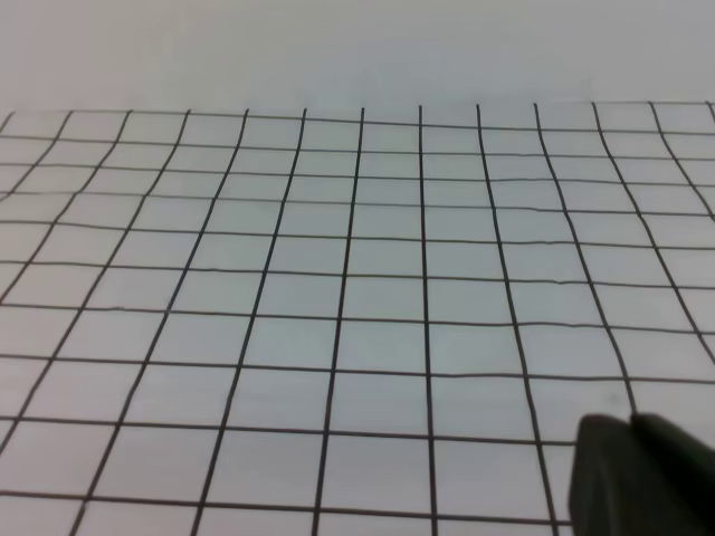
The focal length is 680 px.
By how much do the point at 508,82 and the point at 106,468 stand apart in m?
0.437

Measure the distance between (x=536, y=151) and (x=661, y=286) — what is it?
165 mm

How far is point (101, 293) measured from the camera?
38.8 cm

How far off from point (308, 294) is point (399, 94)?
24.7 cm

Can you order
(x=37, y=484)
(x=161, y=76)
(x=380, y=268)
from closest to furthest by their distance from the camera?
(x=37, y=484) → (x=380, y=268) → (x=161, y=76)

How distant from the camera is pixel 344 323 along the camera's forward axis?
14.89 inches

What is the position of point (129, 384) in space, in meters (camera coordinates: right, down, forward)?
(-0.107, 0.048, 0.337)

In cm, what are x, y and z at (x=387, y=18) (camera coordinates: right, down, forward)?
(3.2, -20.6, 52.3)

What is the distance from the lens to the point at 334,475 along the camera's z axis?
11.94 inches

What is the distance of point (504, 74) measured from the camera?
56.2 centimetres

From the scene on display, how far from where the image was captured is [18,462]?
299 millimetres

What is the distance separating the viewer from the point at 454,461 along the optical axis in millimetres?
312

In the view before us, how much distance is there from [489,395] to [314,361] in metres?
0.091

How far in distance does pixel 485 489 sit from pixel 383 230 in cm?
19.7

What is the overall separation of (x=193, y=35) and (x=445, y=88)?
0.205 m

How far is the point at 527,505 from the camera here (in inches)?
11.68

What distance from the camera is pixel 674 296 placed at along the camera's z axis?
0.409m

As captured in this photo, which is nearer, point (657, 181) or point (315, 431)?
point (315, 431)

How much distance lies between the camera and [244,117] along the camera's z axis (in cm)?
55.8

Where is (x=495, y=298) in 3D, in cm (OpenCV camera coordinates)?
(8.8, 0.6, 40.1)

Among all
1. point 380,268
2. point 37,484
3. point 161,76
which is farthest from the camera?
point 161,76

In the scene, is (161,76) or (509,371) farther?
(161,76)

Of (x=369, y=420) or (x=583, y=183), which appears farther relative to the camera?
(x=583, y=183)
